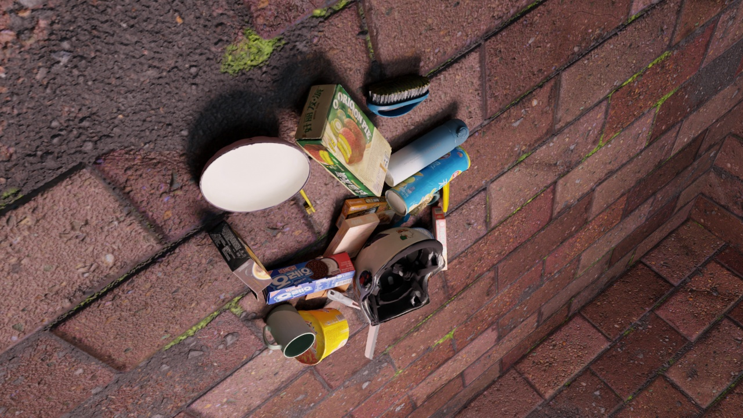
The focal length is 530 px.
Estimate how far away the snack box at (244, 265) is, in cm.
102.3
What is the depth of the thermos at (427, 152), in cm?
118.7
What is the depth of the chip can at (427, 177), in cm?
122.0
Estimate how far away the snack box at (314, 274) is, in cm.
120.1
